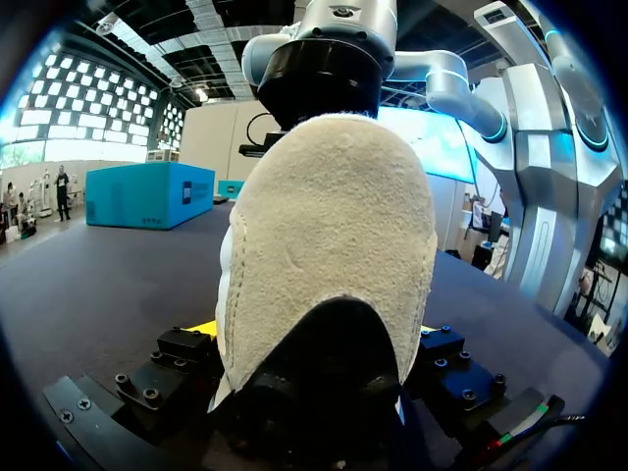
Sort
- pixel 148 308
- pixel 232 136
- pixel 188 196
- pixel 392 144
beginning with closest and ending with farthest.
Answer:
pixel 392 144 < pixel 148 308 < pixel 188 196 < pixel 232 136

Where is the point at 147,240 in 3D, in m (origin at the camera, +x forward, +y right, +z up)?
(0.278, -0.286, -0.001)

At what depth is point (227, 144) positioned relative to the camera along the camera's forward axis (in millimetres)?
2148

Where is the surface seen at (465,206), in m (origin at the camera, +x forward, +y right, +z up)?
(2.394, 2.234, 0.492)

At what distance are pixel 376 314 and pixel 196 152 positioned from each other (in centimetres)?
283.0

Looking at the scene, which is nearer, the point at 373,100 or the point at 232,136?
the point at 373,100

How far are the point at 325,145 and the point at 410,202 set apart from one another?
0.028 m

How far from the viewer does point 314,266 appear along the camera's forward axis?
0.167ft

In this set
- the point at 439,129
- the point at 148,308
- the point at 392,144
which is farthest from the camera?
the point at 439,129

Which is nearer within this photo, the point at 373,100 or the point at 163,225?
the point at 373,100

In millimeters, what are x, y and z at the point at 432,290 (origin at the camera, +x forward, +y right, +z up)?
(233, 156, -66)

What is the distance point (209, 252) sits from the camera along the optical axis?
27.6cm

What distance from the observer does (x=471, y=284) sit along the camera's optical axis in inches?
10.22

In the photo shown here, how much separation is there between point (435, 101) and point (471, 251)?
2678mm

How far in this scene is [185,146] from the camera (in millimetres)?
2158

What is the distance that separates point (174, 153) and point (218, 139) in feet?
6.381

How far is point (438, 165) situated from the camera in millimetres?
1557

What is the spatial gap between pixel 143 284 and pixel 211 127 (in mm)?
2656

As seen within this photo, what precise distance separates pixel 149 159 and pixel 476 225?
224.60 inches

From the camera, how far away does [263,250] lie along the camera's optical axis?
0.052 meters

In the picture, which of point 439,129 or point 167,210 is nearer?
point 167,210

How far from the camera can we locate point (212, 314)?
0.146m

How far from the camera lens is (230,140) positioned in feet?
7.009
